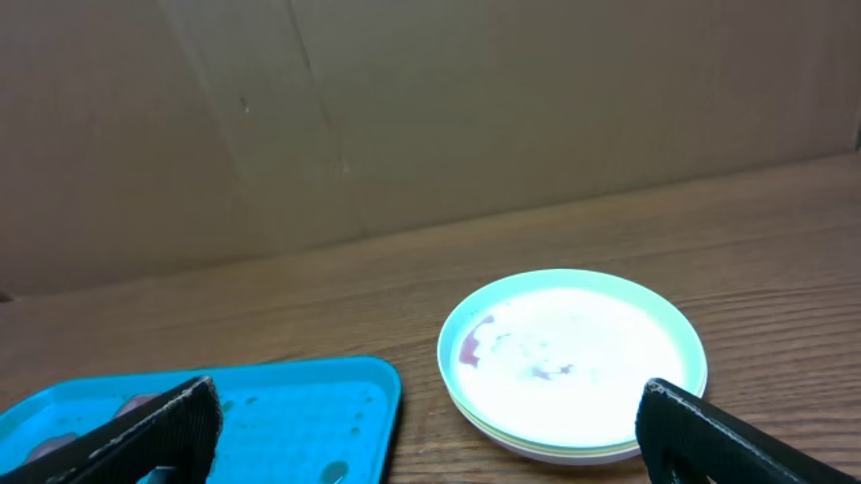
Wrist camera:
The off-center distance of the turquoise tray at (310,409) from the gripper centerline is 9.7cm left.
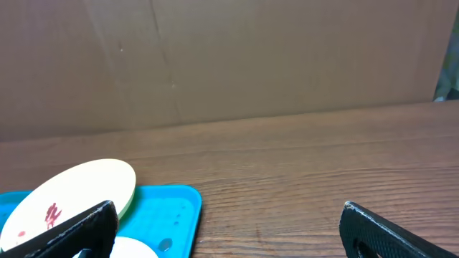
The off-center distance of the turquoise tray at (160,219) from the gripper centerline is 10.0cm left.
